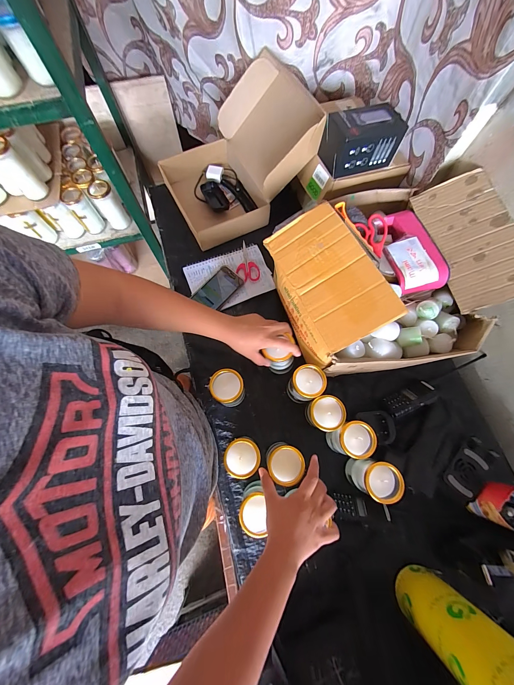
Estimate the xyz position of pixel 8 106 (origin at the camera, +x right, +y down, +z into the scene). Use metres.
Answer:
(-0.507, -0.482, 0.535)

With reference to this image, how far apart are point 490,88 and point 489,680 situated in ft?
2.65

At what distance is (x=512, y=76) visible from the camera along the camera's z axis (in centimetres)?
43.5

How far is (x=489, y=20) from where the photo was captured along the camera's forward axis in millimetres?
408

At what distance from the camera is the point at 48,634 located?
0.465ft

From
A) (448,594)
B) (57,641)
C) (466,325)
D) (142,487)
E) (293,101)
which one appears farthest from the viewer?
(293,101)

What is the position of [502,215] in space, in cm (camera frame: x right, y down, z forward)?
(46.8, -24.2, 50.0)

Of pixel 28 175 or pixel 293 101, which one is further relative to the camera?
pixel 28 175

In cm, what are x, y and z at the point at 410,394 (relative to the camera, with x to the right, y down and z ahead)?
(33.4, 11.3, 57.0)

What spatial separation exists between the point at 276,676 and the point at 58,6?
1.37 m

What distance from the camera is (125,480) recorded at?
210 millimetres

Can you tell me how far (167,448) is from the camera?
0.851 ft

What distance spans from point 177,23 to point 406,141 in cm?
64.4

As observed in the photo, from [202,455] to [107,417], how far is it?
20.3 centimetres

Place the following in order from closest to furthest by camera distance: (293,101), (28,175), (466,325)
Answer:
(466,325) → (293,101) → (28,175)

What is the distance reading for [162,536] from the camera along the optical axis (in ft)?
0.71

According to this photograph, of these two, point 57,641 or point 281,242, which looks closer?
point 57,641

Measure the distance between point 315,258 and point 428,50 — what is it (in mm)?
466

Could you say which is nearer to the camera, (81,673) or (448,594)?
(81,673)

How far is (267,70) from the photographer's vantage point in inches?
25.71

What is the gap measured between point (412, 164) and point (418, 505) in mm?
747

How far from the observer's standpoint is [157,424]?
0.25 metres

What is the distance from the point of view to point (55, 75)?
516 millimetres
